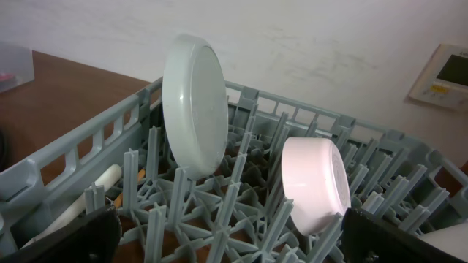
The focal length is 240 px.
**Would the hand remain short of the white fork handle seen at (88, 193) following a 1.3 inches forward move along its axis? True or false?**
true

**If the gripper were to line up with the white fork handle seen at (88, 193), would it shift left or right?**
left

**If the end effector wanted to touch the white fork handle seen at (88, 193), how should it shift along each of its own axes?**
4.4 inches to the left; 1.9 inches down; 2.9 inches forward

